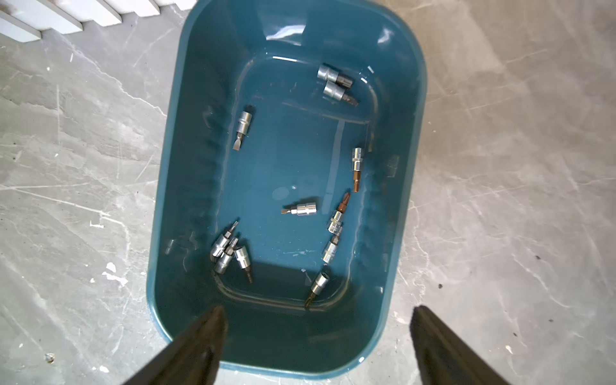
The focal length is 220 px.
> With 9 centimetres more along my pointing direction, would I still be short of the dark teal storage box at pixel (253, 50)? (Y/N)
Y.
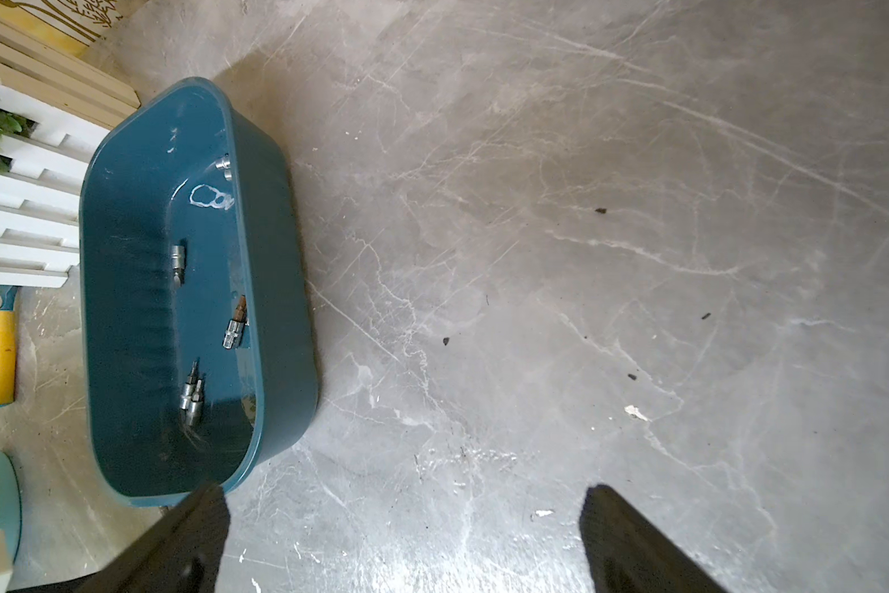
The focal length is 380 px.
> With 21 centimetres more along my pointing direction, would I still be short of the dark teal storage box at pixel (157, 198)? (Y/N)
Y.
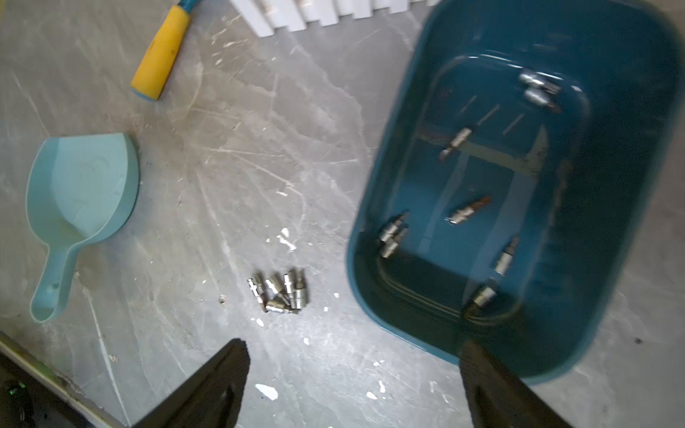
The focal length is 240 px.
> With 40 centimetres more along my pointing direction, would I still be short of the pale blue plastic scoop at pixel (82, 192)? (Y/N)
N.
